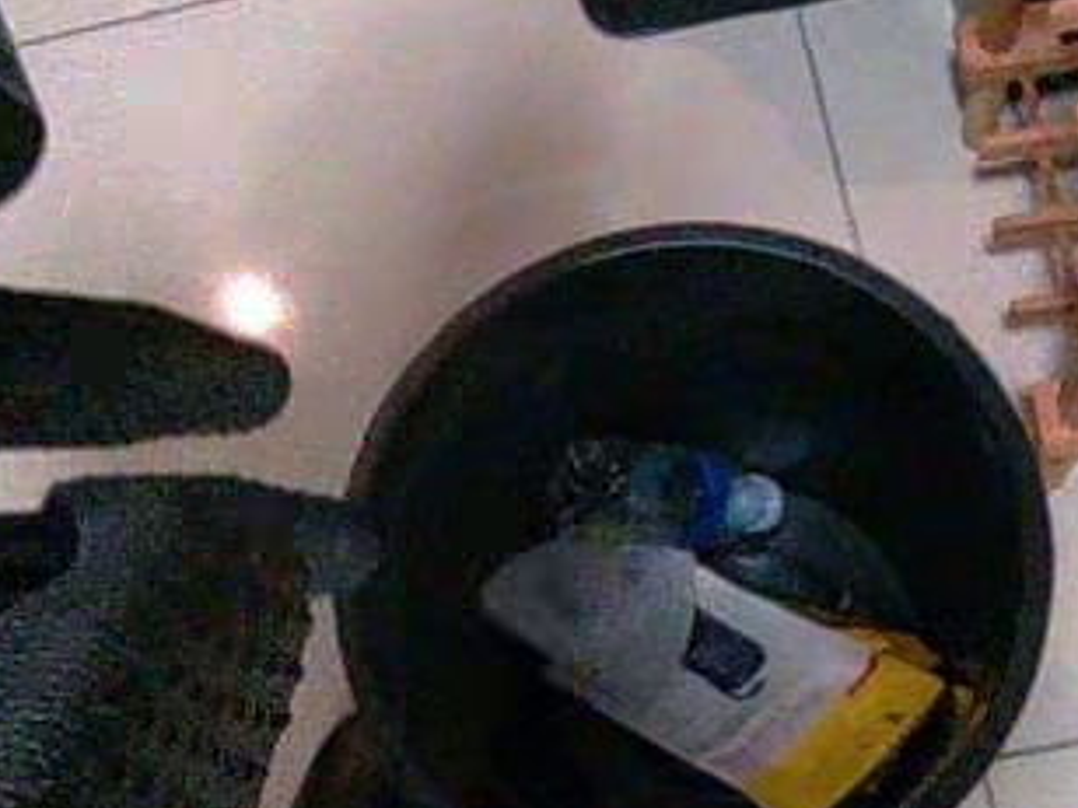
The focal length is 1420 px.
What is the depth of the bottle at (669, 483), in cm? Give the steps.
True size ≈ 4.7 cm
Edges: (660, 545), (676, 445)
Size in the image = √((676 - 660)² + (545 - 445)²) = 101 px
Distance from the camera = focal length × true size / size in the image = 1420 × 4.7 / 101 = 66.1 cm
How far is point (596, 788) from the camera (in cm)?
63.7
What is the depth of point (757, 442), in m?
0.666
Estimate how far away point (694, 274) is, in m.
0.530
